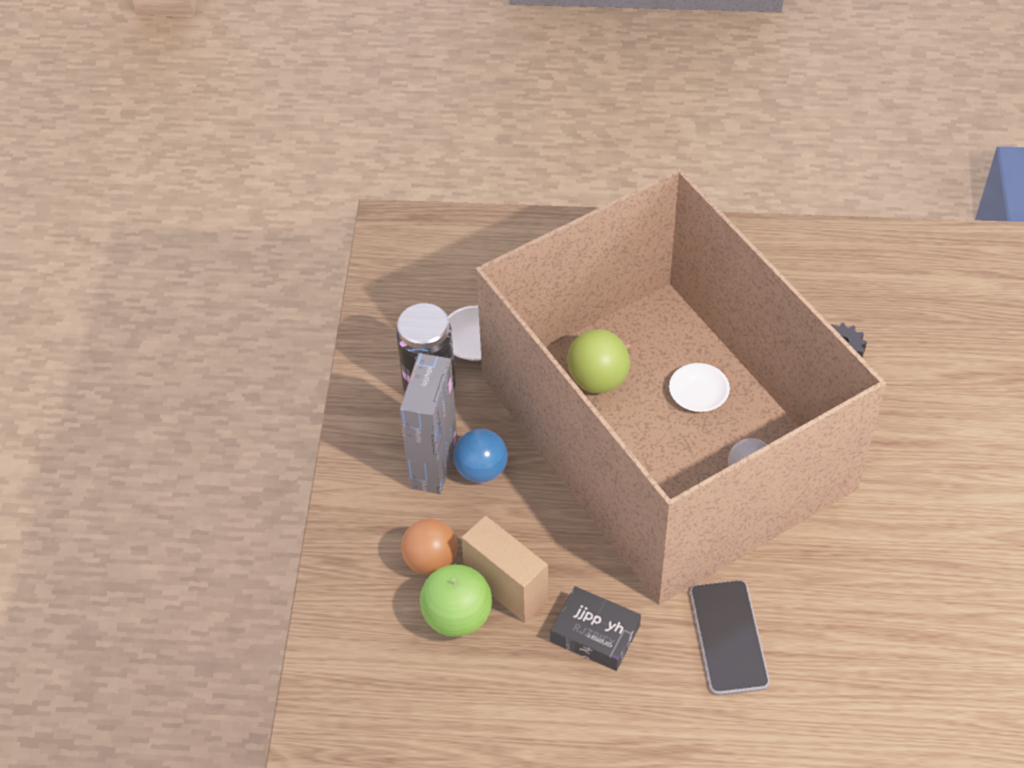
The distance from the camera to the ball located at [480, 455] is 2.03m.
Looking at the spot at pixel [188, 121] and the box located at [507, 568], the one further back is the spot at pixel [188, 121].
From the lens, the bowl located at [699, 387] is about 2.15m away.
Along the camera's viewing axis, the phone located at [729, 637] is 1.94m out.
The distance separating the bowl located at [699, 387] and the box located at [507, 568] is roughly 0.40m.
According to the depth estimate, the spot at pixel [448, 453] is 2.07m from the camera.
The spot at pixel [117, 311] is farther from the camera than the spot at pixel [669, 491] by 1.25m.
